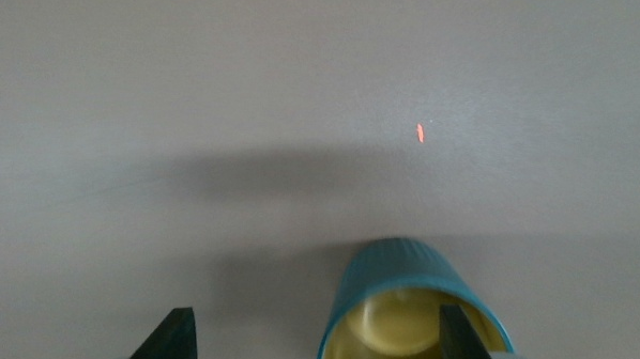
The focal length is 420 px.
Compute the x-y correction (tool frame, no approach) needed to point the gripper at the cup. Roughly is fine. right by 2 inches, then down by 2 inches
Quick check: fingertips to the cup, along the approach axis, how far? Roughly is fine. 3 inches
